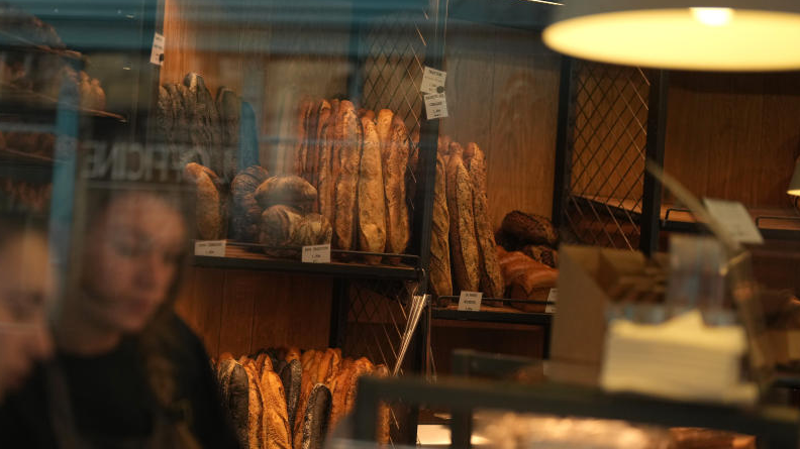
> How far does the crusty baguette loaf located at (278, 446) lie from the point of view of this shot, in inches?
Roughly 184.0in
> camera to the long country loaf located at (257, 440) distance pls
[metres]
Roughly 4.641m
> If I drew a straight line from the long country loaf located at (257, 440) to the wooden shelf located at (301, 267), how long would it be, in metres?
Roughly 0.587m
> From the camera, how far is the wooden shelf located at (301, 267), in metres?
Roughly 4.743m
